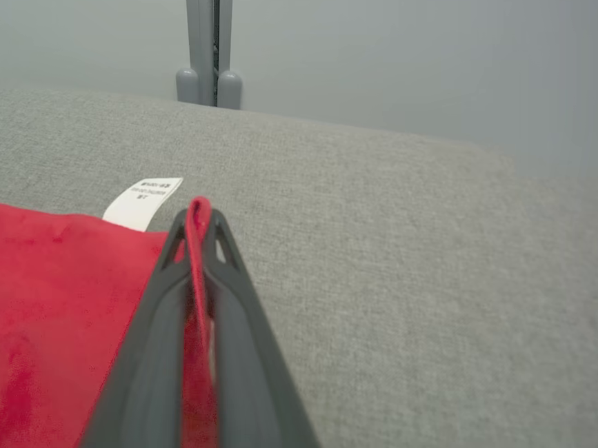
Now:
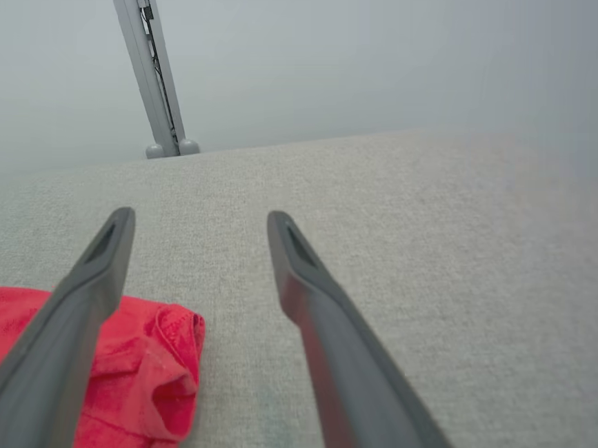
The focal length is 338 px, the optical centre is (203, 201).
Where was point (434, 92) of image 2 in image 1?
[567, 94]
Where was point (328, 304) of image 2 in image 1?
on the gripper
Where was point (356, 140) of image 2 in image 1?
[485, 160]
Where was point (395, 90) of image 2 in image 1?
[519, 78]
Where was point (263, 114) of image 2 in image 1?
[336, 64]
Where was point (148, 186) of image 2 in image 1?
[167, 160]
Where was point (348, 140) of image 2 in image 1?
[472, 157]
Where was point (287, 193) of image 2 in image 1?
[381, 241]
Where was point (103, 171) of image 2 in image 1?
[108, 113]
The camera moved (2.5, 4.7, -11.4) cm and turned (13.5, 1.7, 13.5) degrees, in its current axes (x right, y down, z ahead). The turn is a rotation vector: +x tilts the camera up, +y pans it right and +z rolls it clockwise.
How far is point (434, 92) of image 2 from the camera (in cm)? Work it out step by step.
Same point in image 1: (567, 94)
Lens distortion: too large to triangulate
Depth by eye ≈ 56.7 cm
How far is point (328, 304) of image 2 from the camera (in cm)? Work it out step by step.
Same point in image 1: it moves with the camera, so can't triangulate
Depth by eye ≈ 7.4 cm
